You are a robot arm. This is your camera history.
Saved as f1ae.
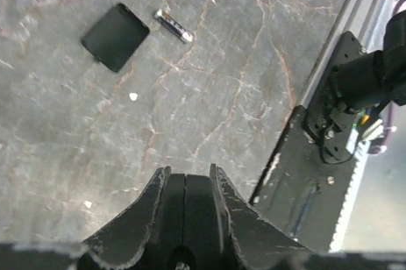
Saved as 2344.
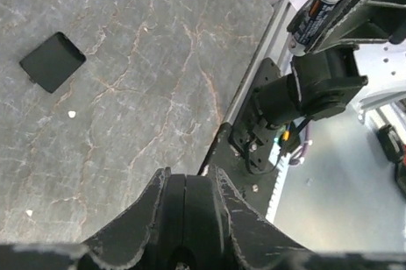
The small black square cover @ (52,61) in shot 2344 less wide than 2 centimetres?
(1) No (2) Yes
1
